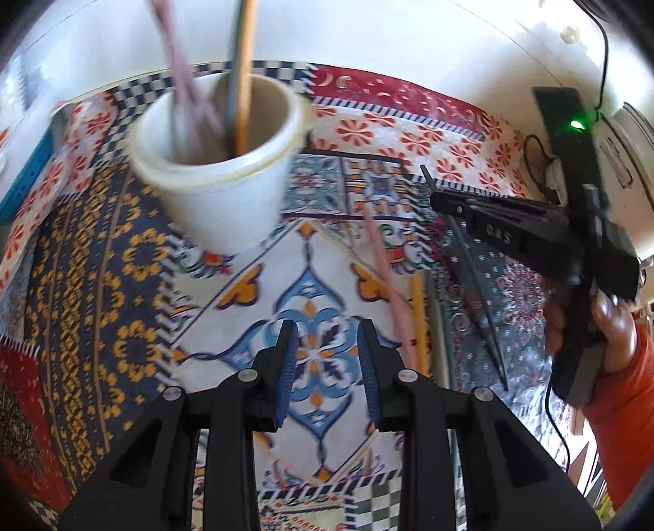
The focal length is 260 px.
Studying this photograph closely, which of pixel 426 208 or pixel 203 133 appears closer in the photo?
pixel 203 133

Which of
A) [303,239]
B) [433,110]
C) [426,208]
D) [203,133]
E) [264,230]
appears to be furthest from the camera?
[433,110]

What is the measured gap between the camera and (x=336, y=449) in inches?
5.52

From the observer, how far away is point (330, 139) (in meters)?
0.227

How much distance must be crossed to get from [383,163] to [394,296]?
0.429ft

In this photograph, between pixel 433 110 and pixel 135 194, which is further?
pixel 433 110

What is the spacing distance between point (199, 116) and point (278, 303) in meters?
0.130

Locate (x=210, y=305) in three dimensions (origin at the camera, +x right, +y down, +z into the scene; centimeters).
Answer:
(-7.7, 2.7, 15.6)

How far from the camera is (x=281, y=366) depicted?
90mm

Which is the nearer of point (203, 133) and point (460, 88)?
point (203, 133)

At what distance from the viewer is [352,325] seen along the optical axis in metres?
0.173

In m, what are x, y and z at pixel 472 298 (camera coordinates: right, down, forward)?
(0.131, 0.030, 0.202)

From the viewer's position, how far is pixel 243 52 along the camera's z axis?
0.098 metres

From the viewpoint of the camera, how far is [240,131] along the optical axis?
12.6 cm

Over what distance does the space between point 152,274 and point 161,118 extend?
106mm

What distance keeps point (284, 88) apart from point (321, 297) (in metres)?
0.134

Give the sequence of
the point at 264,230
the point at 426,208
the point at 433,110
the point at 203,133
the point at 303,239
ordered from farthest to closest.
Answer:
the point at 433,110 → the point at 426,208 → the point at 303,239 → the point at 264,230 → the point at 203,133

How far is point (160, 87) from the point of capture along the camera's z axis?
7.27 inches

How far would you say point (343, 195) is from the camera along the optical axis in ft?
0.681

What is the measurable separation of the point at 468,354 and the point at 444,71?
1.023ft

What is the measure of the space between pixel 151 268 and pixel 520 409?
14.17 inches

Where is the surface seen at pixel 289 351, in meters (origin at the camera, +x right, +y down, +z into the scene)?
(-0.016, 0.036, 0.103)

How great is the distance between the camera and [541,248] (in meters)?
0.092
